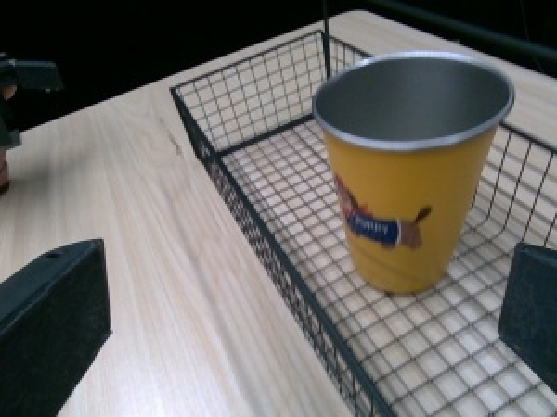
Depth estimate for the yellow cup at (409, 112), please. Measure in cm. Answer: The camera is 22.8 cm from the yellow cup at (409, 112).
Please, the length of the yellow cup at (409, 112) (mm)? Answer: Best guess, 118 mm.
